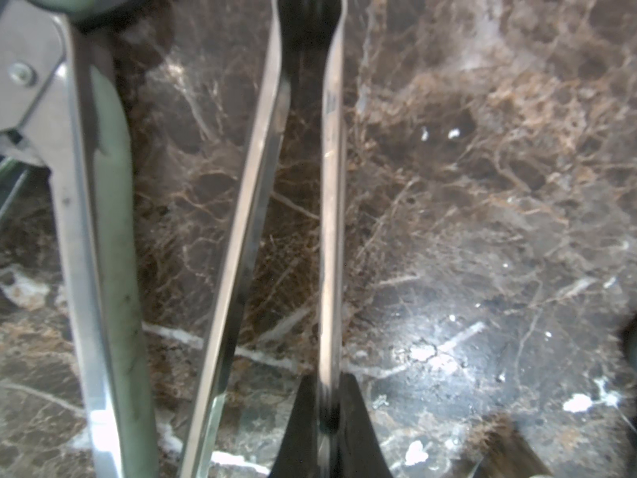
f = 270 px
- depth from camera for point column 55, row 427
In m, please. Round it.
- Point column 55, row 427 sits 0.10 m from the camera.
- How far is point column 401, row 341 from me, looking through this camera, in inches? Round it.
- The camera sees point column 401, row 341 at a depth of 4 in.
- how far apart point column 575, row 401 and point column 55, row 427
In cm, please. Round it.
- The distance from point column 575, row 401 to point column 55, row 427 is 19 cm.
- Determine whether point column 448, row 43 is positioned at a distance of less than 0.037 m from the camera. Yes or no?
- no
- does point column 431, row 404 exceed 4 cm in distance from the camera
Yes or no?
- yes
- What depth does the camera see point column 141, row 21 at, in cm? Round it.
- In this image, the depth of point column 141, row 21 is roughly 8 cm.
